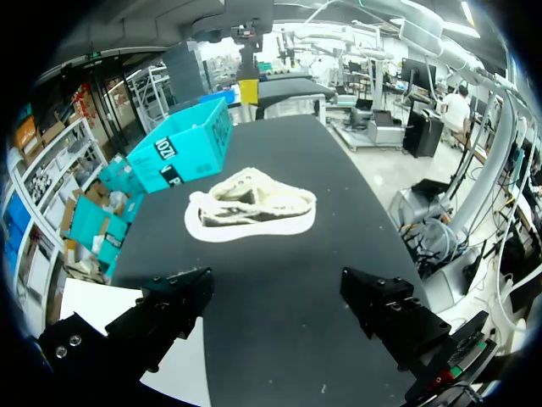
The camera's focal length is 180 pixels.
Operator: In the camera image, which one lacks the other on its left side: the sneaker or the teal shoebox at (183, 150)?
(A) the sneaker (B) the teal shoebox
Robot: (B) the teal shoebox
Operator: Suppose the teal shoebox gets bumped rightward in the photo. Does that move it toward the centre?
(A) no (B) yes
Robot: (B) yes
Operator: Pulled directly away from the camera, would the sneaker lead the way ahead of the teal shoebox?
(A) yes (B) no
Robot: (B) no
